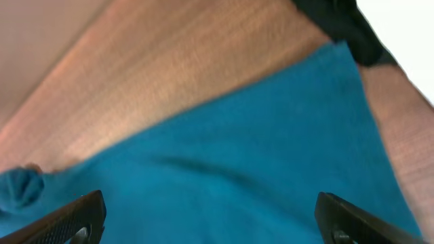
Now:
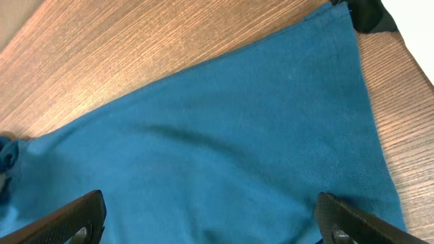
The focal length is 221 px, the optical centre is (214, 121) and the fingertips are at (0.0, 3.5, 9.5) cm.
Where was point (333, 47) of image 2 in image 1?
[338, 81]
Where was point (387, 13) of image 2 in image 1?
[385, 51]
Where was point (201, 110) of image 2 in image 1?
[214, 143]
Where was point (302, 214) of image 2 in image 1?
[318, 243]
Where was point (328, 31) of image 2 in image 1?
[331, 67]
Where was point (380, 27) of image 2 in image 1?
[380, 61]
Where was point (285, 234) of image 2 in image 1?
out of view
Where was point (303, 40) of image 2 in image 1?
[308, 76]
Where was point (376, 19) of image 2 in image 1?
[375, 54]
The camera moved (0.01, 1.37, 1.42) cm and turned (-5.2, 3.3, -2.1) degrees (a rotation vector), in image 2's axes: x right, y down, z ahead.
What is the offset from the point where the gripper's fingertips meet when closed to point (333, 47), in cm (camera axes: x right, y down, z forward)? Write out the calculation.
Match in image 1: (338, 81)
Lens distortion: small
With the camera's turn undone = (338, 81) rotated by (5.2, -3.3, 2.1) degrees = (326, 66)
Disparity in y = 66 - 47 = 19 px
Pixels from centre = 66 - 121 = -55 px
Depth = (focal length * move down - pixels from centre * move ahead) / disparity = (221 * 1.37 - (-55) * 1.42) / 19 = (302.77 - (-78.1)) / 19 = 380.87 / 19 = 20.0 cm
Right of the camera: about 10.9 cm
Down from the camera: about -6.8 cm
From the fingertips = (right, down, depth) - fingertips = (10.9, -6.8, 20.0) - (0.0, 3.5, 9.5) = (10.9, -10.3, 10.5) cm
Would the fingertips close on that exact spot? no
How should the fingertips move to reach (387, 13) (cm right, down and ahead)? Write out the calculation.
Match in image 1: (385, 51)
Lens distortion: small
With the camera's turn undone = (385, 51) rotated by (5.2, -3.3, 2.1) degrees = (373, 38)
Disparity in y = 38 - 13 = 25 px
Pixels from centre = 38 - 121 = -83 px
Depth = (focal length * move down - pixels from centre * move ahead) / disparity = (221 * 1.37 - (-83) * 1.42) / 25 = (302.77 - (-117.86)) / 25 = 420.63 / 25 = 16.8 cm
Right of the camera: about 13.3 cm
Down from the camera: about -8.3 cm
From the fingertips = (right, down, depth) - fingertips = (13.3, -8.3, 16.8) - (0.0, 3.5, 9.5) = (13.3, -11.8, 7.3) cm
Would the fingertips close on that exact spot? no
